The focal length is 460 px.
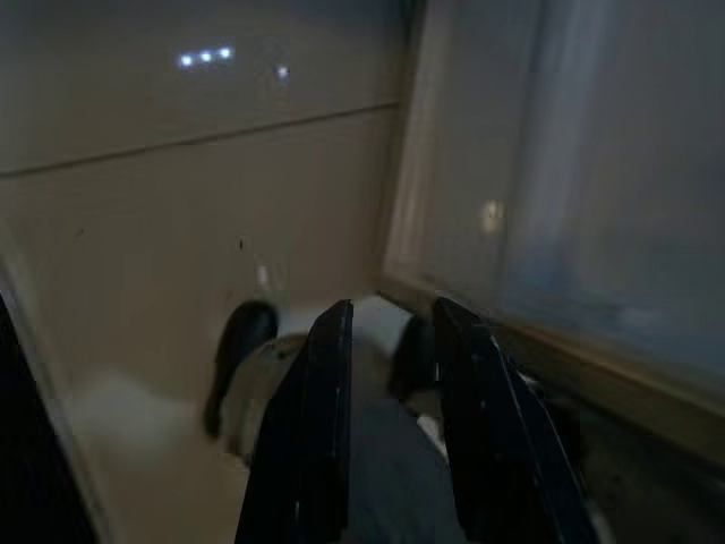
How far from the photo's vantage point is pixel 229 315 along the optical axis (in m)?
0.60

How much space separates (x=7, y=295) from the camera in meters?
0.50

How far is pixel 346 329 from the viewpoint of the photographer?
0.306 feet

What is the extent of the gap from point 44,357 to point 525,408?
605 millimetres

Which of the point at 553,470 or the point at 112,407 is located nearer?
the point at 553,470

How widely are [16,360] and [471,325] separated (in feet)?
1.98

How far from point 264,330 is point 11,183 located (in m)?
0.32

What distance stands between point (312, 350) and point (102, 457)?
2.025 ft

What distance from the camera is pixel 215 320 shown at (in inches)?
23.31

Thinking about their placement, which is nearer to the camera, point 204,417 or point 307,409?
point 307,409

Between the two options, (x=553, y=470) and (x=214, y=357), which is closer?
(x=553, y=470)

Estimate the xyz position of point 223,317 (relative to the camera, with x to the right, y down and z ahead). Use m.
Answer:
(-0.184, 0.060, 0.595)

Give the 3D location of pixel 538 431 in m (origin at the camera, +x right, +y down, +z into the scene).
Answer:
(0.028, 0.026, 0.074)

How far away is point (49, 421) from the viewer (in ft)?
1.78

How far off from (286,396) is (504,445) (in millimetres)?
37

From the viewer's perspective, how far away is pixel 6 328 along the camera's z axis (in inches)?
20.05

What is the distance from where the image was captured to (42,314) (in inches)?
20.44

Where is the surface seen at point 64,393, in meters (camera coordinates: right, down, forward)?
(-0.357, 0.145, 0.542)

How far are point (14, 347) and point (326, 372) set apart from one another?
1.922 ft

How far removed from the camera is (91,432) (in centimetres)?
56.1

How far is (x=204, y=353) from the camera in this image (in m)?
0.59
